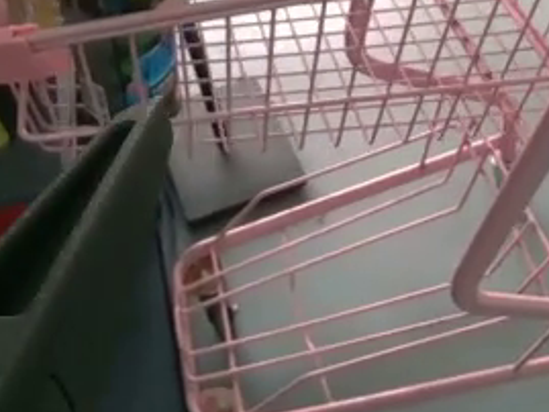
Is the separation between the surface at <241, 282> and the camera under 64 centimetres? no
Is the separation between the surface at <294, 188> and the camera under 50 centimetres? no
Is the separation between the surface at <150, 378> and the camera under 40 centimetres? no
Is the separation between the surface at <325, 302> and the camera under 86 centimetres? no
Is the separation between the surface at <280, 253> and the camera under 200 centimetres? yes
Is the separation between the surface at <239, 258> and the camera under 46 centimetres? no
